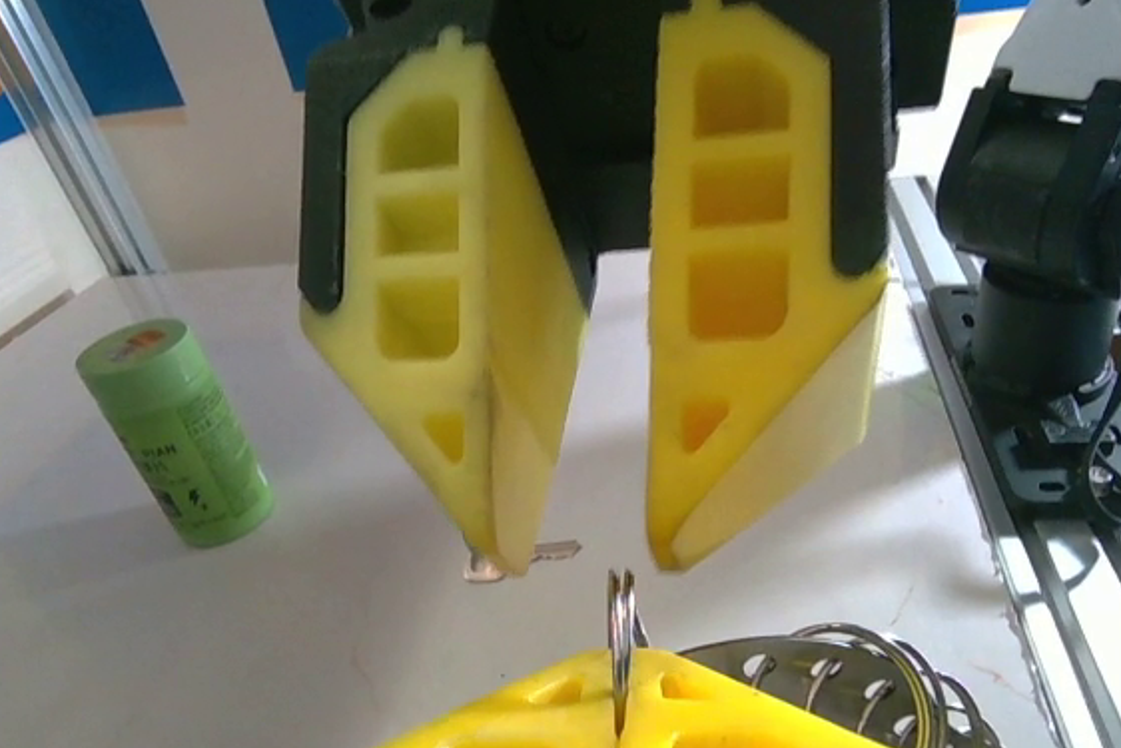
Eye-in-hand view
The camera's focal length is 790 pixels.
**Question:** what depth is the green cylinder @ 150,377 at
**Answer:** I'd say 34.4 cm.

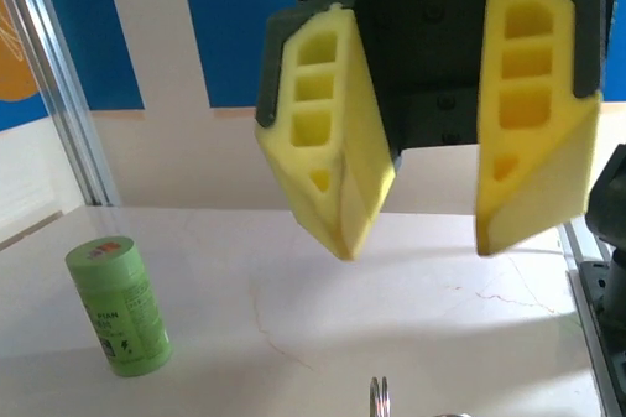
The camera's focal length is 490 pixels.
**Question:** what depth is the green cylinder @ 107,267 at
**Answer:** I'd say 35.3 cm.

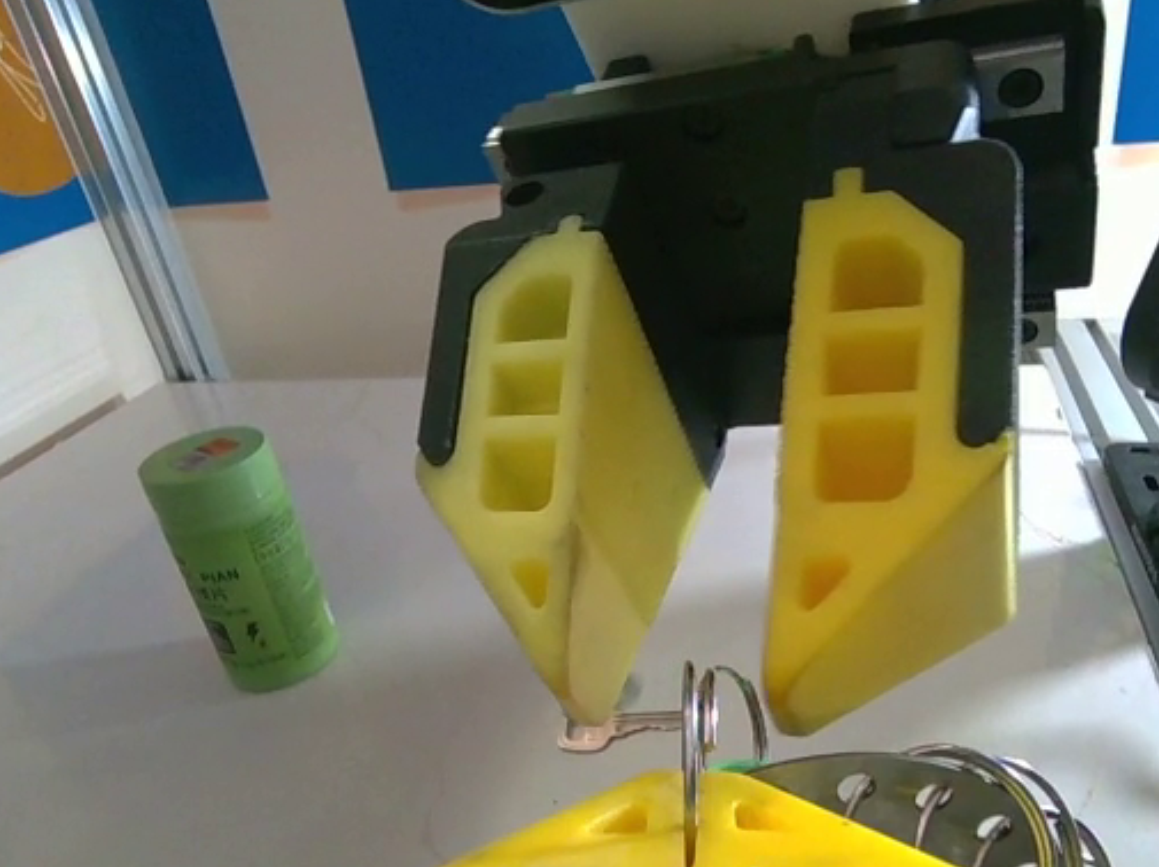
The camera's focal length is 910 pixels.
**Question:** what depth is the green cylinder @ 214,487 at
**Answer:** I'd say 34.8 cm.

